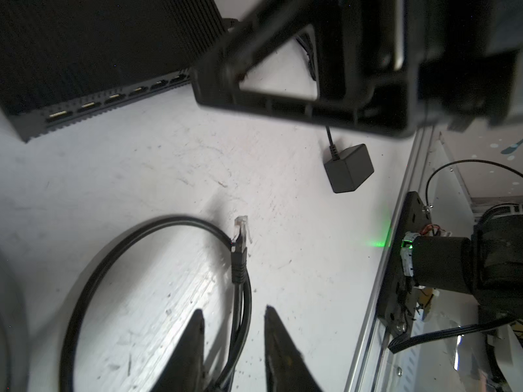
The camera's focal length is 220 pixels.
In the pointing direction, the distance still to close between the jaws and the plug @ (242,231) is 6.5cm.
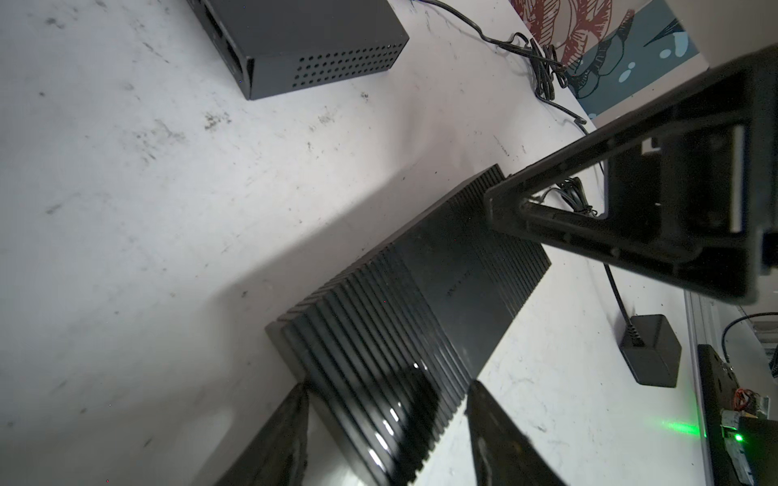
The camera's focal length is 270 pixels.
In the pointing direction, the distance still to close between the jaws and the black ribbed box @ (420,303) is 2.4cm.
